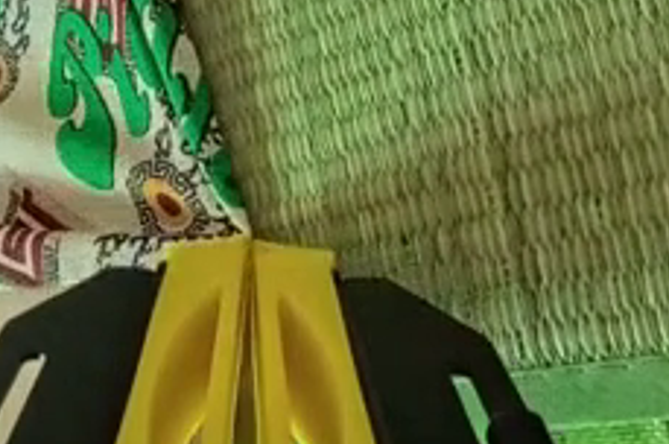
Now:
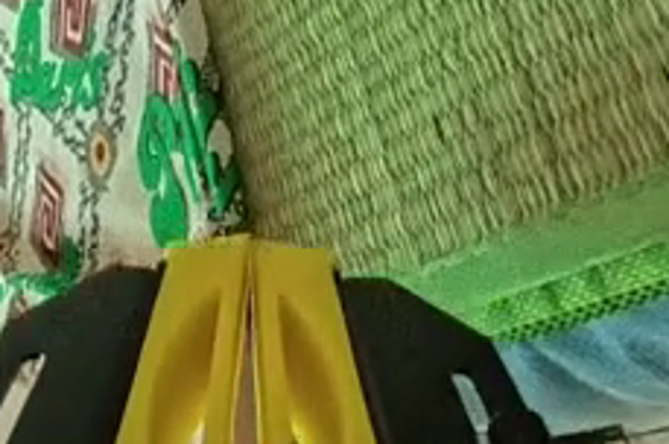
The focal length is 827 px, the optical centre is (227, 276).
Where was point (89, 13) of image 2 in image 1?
out of view
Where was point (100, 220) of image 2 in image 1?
out of view
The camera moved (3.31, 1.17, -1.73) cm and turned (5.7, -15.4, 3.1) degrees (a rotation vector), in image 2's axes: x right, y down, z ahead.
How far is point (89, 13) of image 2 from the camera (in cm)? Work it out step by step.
In image 1: out of view, so can't triangulate
Depth by eye ≈ 31.4 cm
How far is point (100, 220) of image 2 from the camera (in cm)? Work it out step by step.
In image 1: out of view, so can't triangulate
Depth by eye ≈ 31.6 cm
